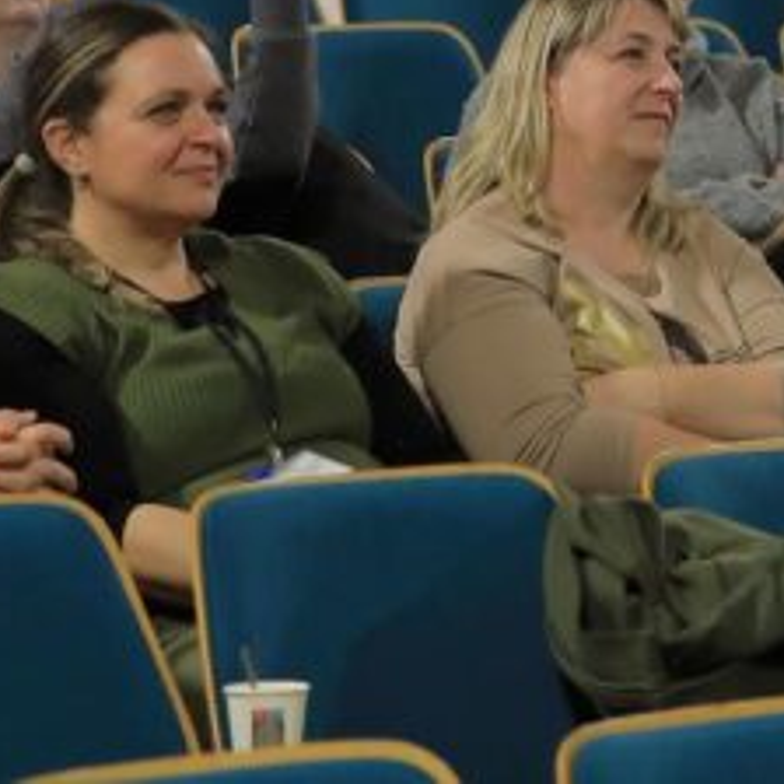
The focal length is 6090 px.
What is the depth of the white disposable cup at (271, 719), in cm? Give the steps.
Opposite edges: (223, 713), (308, 713)
Real size ≈ 5.1 cm
Apparent size = 308 − 223 = 85 px
Depth = focal length × real size / apparent size = 6090 × 5.1 / 85 = 365.4 cm
